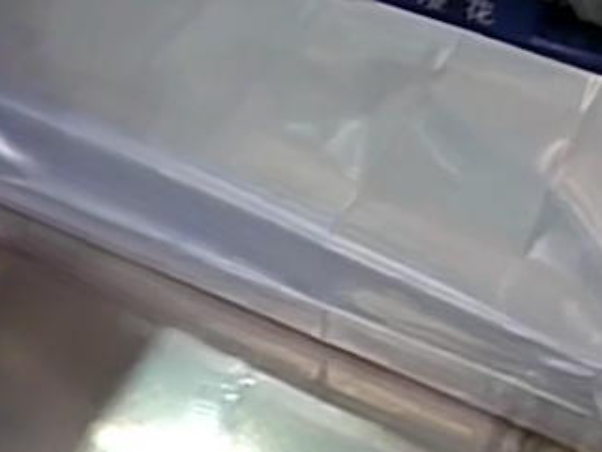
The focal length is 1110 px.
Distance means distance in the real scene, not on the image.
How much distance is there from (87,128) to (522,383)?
316 mm

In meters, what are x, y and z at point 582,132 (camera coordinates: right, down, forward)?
(0.179, -0.059, 0.695)

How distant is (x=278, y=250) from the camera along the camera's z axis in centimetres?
67.3

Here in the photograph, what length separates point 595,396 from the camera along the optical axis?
1.989 feet

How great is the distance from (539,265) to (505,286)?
23 millimetres

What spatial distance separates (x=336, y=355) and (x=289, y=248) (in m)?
0.099

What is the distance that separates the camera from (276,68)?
718 millimetres

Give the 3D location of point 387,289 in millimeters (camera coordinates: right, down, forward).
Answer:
(52, 38, 656)

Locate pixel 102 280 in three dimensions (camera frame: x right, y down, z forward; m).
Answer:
(-0.141, 0.039, 0.796)

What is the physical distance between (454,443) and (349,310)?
0.396ft

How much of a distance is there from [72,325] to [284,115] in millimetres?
289

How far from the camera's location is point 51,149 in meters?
0.717

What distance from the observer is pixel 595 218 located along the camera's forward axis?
2.106 feet

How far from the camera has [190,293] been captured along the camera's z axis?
0.754m

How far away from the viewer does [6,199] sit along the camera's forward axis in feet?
2.592

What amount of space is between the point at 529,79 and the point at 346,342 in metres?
0.213

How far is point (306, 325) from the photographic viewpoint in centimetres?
71.8

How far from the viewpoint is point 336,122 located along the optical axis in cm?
69.1
